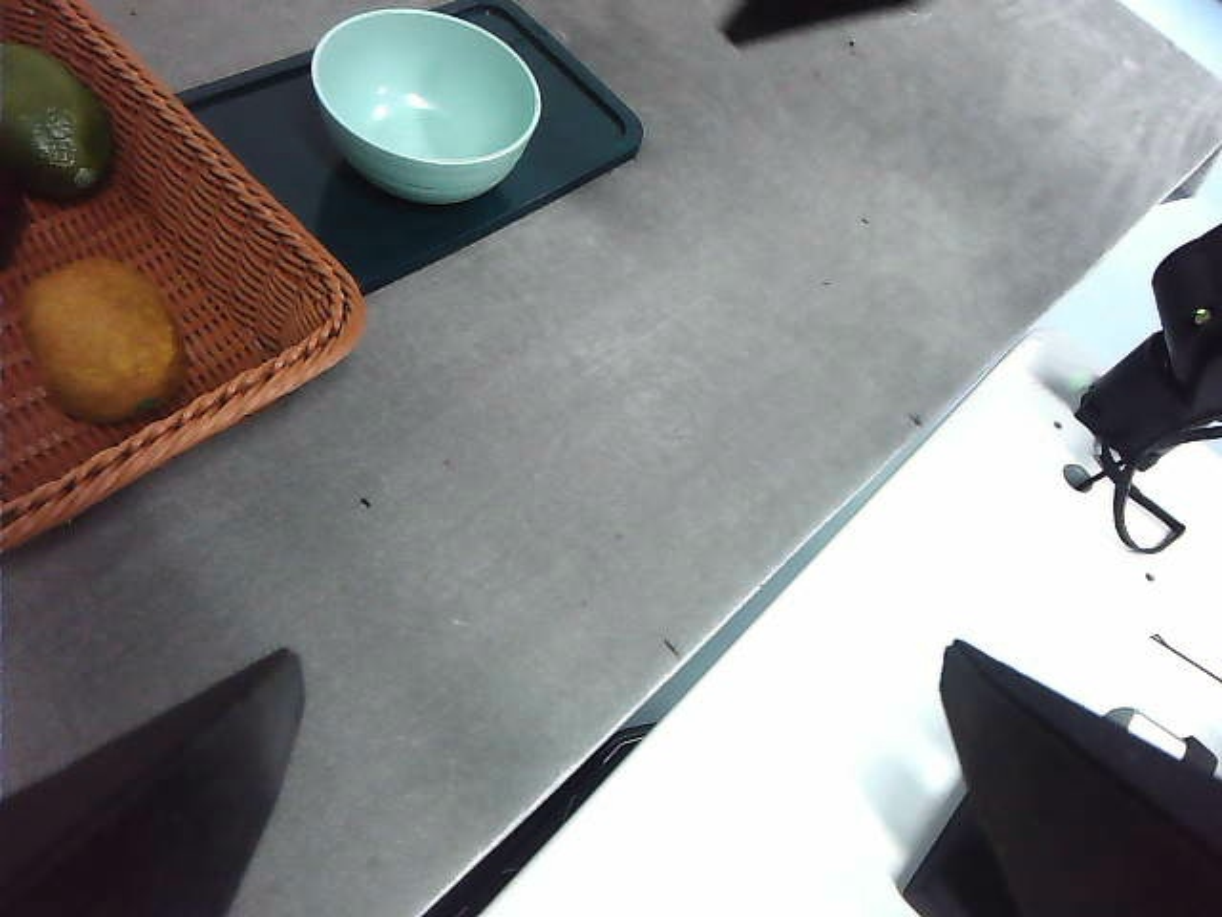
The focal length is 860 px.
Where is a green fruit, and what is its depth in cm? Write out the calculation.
Pixel: (48, 119)
Edge pixels: (57, 60), (57, 199)
Span in pixels = 199 - 60 = 139 px
Real span: about 6.4 cm
Depth = focal length * real span / span in pixels = 860 * 6.4 / 139 = 39.6 cm
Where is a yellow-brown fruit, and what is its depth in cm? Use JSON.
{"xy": [102, 342], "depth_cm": 35.0}
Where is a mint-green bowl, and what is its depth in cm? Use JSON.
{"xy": [424, 100], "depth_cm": 52.4}
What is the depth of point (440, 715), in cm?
36.7
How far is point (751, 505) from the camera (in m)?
0.46
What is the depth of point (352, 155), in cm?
46.1
